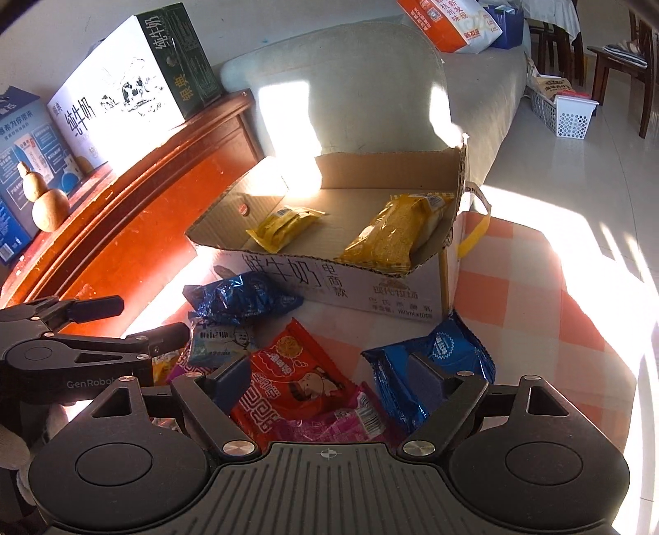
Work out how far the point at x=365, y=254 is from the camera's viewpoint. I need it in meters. I'd say 0.279 m.
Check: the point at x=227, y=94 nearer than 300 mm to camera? No
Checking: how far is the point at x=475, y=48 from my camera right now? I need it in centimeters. About 80.5 cm from the camera.
